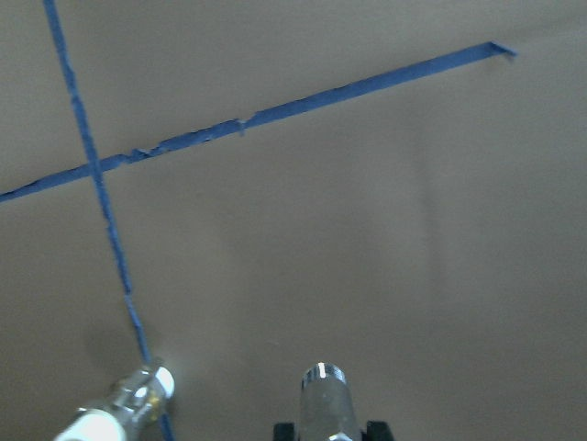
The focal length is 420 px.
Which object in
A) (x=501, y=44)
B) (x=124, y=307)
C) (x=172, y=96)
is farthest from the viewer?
(x=124, y=307)

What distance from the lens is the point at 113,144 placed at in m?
0.335

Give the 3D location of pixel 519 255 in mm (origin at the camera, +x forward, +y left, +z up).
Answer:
(284, -151, -25)

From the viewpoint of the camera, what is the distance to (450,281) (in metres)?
0.294

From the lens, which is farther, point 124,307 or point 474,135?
point 124,307

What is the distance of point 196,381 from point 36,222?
0.616 feet

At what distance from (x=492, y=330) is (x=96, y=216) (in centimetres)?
31.0

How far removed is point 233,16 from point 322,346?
0.251 meters

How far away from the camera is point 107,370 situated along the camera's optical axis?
35.1 centimetres

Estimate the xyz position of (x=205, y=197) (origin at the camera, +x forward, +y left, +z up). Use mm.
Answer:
(324, 68, 16)

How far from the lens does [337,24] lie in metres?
0.295

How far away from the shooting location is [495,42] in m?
0.277

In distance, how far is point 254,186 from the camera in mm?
316

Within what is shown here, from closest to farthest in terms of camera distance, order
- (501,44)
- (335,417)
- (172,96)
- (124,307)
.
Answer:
(335,417)
(501,44)
(172,96)
(124,307)

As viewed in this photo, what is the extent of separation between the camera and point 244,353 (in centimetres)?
32.7

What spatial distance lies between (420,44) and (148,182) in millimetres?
223

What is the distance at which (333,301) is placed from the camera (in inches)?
12.24

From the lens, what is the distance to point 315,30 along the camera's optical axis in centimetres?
29.8

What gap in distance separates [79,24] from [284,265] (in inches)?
9.79

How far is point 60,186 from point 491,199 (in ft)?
1.080

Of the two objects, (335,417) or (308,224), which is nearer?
(335,417)

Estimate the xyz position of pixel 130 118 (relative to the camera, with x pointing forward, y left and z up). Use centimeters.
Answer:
(33.0, 12.8, 7.8)

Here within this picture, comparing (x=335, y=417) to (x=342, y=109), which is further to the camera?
(x=342, y=109)
